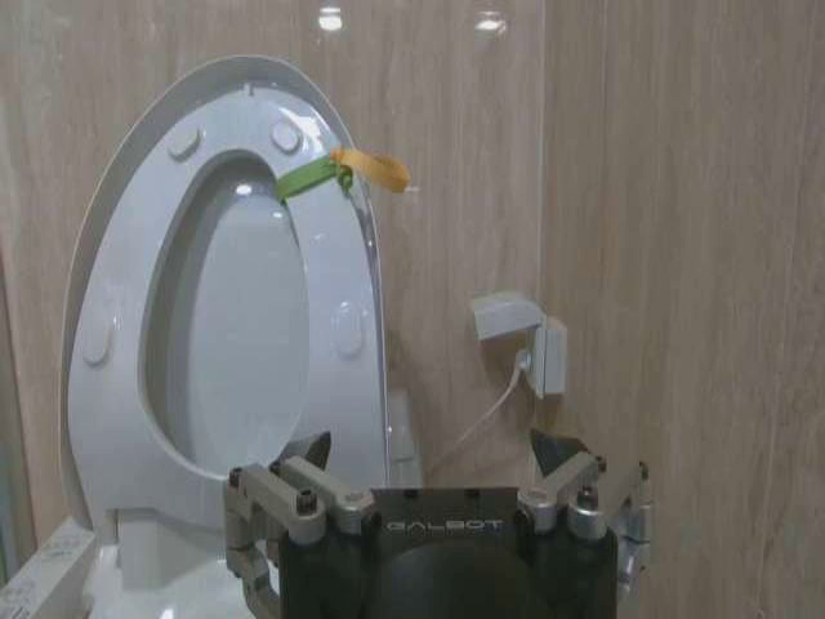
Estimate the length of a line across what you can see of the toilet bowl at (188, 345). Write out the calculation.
Real size ≈ 38.6 cm
Edges: (63, 369), (380, 310)
Size in pixels = sqrt((380 - 63)^2 + (369 - 310)^2) = 322 px
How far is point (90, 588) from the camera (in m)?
0.545
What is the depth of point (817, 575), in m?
0.280
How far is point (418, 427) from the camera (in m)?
0.879
